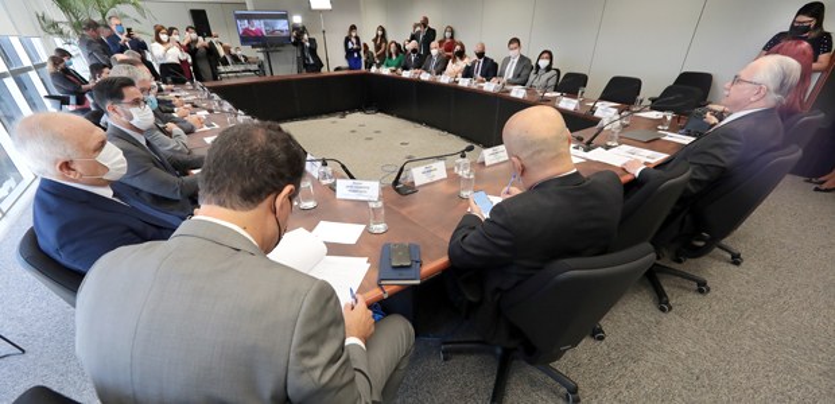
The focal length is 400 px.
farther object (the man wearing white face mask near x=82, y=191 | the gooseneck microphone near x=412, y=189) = gooseneck microphone
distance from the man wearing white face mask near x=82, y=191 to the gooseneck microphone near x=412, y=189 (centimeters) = 118.2
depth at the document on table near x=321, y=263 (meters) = 1.287
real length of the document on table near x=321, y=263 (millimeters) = 289
